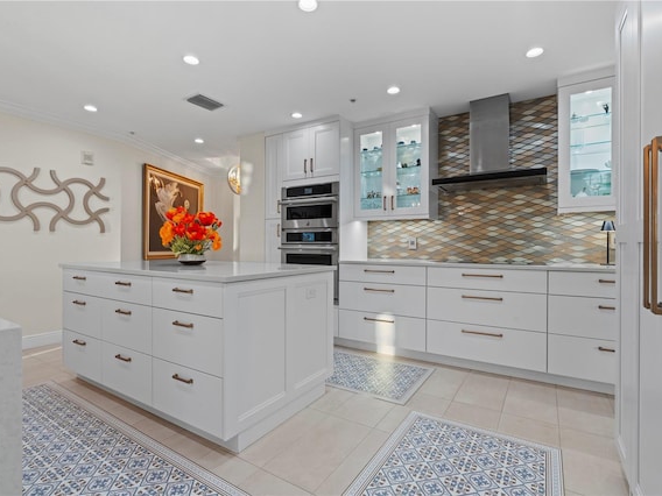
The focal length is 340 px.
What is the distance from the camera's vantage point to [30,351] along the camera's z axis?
11.2ft

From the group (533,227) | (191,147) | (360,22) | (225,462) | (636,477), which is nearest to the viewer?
(636,477)

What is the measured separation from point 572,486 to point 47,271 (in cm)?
469

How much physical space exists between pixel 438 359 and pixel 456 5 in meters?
2.64

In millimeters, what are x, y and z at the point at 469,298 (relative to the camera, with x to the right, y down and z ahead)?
(1152, 423, 2824)

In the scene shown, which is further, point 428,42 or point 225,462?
point 428,42

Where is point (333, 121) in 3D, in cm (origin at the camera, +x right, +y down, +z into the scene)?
(3, -136, 364)

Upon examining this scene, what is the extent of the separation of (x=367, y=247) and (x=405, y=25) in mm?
2379

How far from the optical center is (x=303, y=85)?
2.93 m

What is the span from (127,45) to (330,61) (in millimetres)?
1420

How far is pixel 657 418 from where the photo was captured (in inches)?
40.7

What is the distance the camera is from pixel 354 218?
3747 mm

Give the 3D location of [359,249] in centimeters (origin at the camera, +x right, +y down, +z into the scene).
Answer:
(33, 2, 391)

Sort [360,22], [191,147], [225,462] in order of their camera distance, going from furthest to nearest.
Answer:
[191,147]
[360,22]
[225,462]

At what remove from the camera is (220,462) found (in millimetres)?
1643

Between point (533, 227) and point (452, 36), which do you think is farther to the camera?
point (533, 227)

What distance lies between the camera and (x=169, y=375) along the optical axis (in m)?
1.83

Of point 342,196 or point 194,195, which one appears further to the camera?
point 194,195

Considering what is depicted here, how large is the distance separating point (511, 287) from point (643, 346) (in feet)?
5.04

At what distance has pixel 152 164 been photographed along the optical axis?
487 cm

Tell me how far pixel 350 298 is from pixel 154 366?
1.95 meters

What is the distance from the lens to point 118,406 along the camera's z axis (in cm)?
219

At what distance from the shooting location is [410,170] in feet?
11.4
